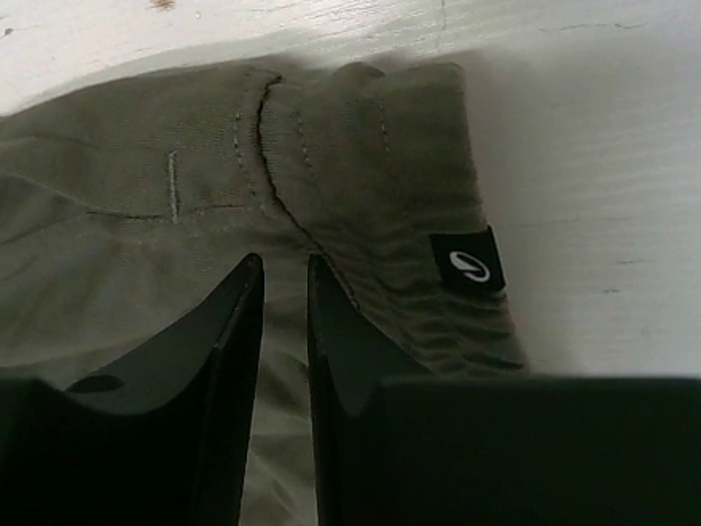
Query: How far are you from the small black label at 466,260? Measure from the fingertips.
Result: It measures 4.3cm.
Query: From the tips of the fingers, how far forward along the approach axis is the shorts at 117,204?
Result: About 2.4cm along the axis.
Query: is the shorts at 117,204 on the gripper's right side
Reply YES or NO.
Result: NO
